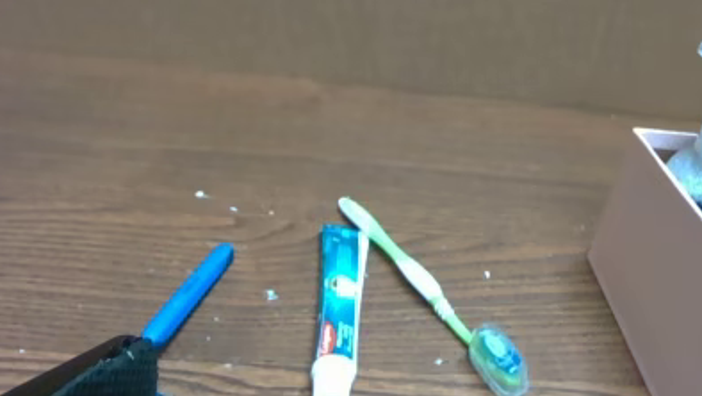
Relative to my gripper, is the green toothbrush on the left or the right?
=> right
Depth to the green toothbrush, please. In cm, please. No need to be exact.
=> 30
